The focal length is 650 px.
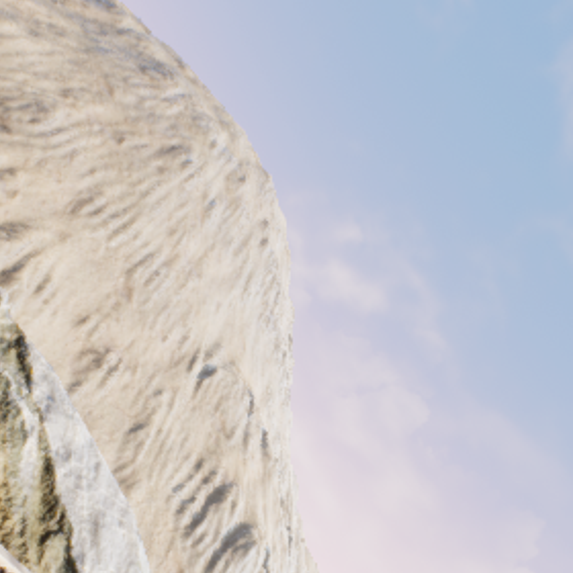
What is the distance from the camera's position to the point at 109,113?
58.2 meters

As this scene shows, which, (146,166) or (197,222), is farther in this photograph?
(197,222)

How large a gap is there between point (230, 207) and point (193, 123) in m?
9.09

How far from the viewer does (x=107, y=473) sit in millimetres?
18006

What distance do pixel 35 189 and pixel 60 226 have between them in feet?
8.35

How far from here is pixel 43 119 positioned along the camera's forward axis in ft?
157

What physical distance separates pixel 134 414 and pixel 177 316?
43.5ft

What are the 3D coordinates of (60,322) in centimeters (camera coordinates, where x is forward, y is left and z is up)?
(3962, 1343, -241)

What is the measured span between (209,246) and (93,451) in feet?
157

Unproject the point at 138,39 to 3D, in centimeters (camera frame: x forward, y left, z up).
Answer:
(7771, 1602, 2566)

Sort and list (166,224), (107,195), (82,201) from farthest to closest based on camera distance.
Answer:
(166,224)
(107,195)
(82,201)

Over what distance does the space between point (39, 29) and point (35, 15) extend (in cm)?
196

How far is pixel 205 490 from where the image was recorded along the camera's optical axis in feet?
143

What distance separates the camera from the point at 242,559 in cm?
4163

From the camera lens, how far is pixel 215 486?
45371mm

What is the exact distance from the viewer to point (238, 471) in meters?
49.7

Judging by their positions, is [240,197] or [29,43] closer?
[29,43]

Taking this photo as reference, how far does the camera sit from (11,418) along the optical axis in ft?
51.5

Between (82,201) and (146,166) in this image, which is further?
(146,166)

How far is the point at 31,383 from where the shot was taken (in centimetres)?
1696

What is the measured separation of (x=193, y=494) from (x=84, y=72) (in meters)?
36.2

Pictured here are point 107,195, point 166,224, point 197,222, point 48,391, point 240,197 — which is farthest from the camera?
point 240,197

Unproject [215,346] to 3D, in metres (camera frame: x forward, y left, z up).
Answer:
(59.18, 6.43, -5.78)
